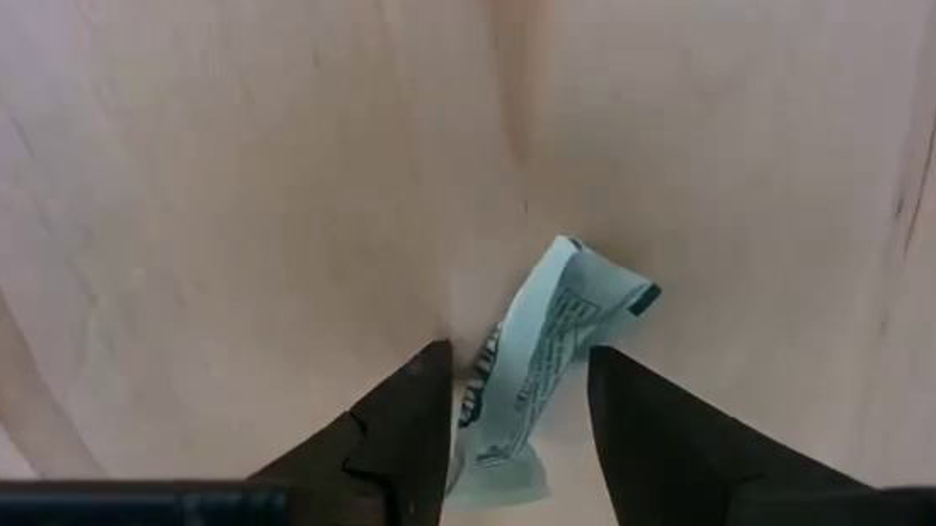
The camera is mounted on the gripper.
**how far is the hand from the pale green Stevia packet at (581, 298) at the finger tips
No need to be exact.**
2 centimeters

